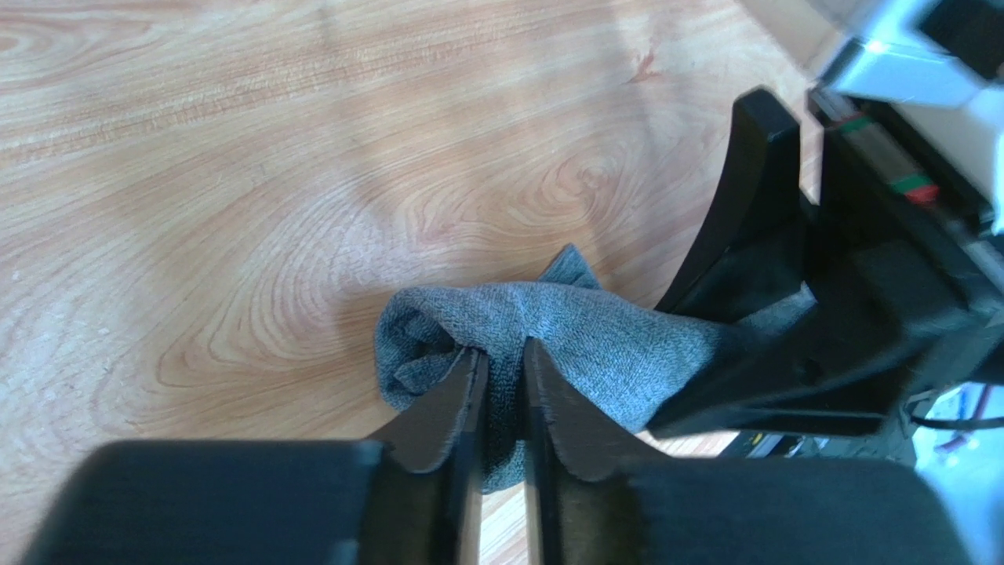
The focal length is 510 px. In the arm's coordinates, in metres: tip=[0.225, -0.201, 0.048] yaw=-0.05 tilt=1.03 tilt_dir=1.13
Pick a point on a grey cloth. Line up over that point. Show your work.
Grey cloth: pixel (629, 350)
Where the gripper would land: (506, 352)
Gap right in the image ≈ 0.043 m
Gap up in the image ≈ -0.001 m
Image right, in the arm's axes = (cos(yaw), sin(yaw)) = (cos(-0.05), sin(-0.05)) = (0.999, -0.050)
Image up, in the arm's axes = (-sin(yaw), cos(yaw)) = (0.050, 0.999)
Move = gap right * image right + gap up * image up = 0.043 * (0.999, -0.050) + (-0.001) * (0.050, 0.999) = (0.043, -0.003) m
New position = tip + move = (0.225, -0.201) + (0.043, -0.003) = (0.268, -0.204) m
Length of the move = sqrt(0.043^2 + (-0.003)^2) = 0.043 m
Lined up before the move (within 0.02 m)? 0.043 >= 0.02, so no
